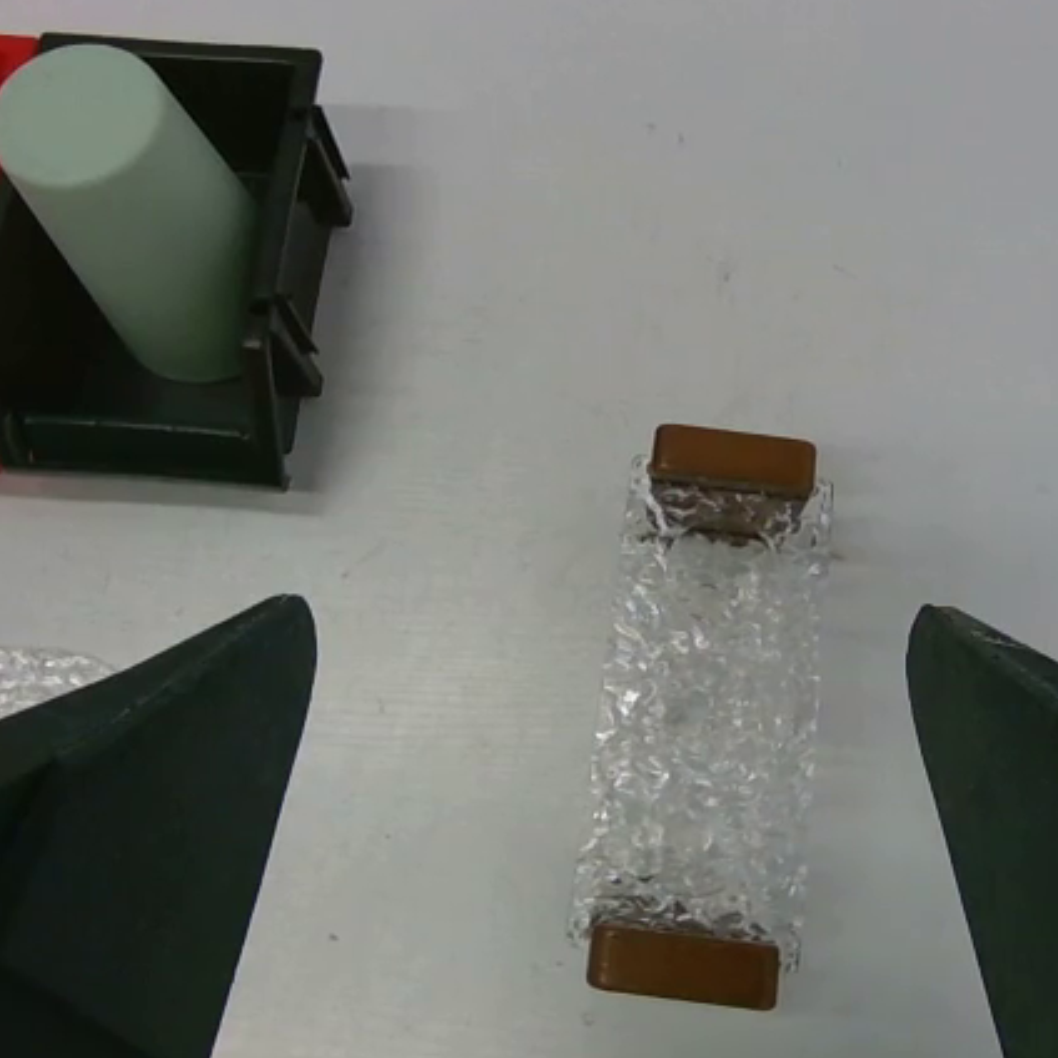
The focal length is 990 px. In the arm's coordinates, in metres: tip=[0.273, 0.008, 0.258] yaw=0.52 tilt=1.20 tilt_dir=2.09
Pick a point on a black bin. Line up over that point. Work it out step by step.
Black bin: at (63, 393)
Going straight down, the gripper lands at: (614, 761)
Error right in the picture: about -0.239 m
Error up in the picture: about 0.150 m
Picture right, in the arm's axes = (cos(yaw), sin(yaw)) = (cos(0.52), sin(0.52)) = (0.868, 0.497)
Picture up, in the arm's axes = (-sin(yaw), cos(yaw)) = (-0.497, 0.868)
Move = error right * picture right + error up * picture up = -0.239 * (0.868, 0.497) + 0.150 * (-0.497, 0.868) = (-0.282, 0.011) m
Goal = tip + move = (0.273, 0.008) + (-0.282, 0.011) = (-0.009, 0.019) m
Distance to move = sqrt((-0.282)^2 + 0.011^2) = 0.282 m
Lined up before moving (within 0.02 m)? 0.282 >= 0.02, so no
